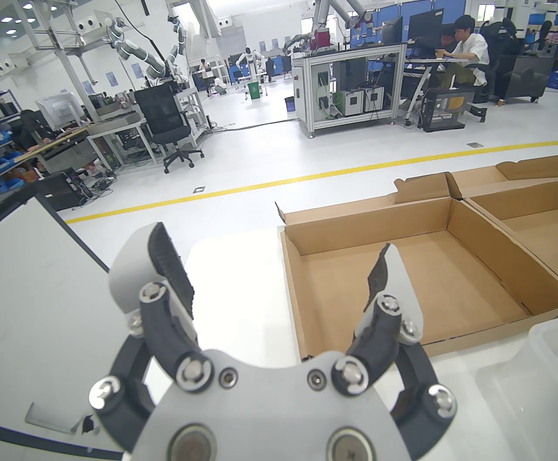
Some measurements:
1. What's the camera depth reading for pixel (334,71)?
about 2.85 metres
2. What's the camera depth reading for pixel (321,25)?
about 2.52 metres
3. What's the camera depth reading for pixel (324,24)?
about 2.52 metres
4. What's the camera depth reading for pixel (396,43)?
about 2.35 metres
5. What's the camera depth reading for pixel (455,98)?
about 2.32 metres
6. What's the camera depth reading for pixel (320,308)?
about 0.32 metres
